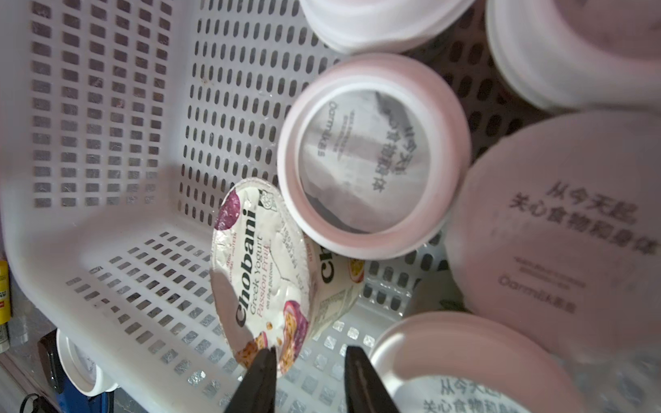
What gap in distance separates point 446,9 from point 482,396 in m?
0.129

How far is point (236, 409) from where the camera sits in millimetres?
67

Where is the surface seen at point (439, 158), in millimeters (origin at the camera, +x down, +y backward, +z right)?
(-14, -93, 35)

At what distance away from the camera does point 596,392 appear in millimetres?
110

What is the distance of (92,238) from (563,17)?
0.925 ft

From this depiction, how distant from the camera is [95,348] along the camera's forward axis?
0.141m

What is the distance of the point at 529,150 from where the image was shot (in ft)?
0.298

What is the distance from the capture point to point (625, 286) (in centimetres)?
8.9

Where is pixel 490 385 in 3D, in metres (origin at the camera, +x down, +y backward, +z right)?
(0.051, -0.088, 0.048)

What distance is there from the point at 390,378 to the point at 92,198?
0.771 ft

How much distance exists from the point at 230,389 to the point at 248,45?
208 millimetres

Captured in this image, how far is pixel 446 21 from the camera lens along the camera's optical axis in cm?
9.4

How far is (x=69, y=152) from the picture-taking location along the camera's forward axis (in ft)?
0.582

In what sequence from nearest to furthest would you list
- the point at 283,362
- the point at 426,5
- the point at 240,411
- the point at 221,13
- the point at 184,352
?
the point at 240,411 < the point at 426,5 < the point at 283,362 < the point at 184,352 < the point at 221,13

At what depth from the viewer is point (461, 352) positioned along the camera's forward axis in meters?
0.094

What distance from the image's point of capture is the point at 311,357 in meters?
0.160

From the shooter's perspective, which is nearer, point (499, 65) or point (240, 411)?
point (240, 411)

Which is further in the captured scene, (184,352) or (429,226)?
(184,352)

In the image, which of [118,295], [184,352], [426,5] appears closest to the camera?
[426,5]

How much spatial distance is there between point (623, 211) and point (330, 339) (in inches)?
5.59

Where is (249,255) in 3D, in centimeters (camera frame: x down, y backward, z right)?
(2.5, -14.7, -4.5)

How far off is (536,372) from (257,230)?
0.392 ft

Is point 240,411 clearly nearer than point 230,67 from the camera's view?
Yes
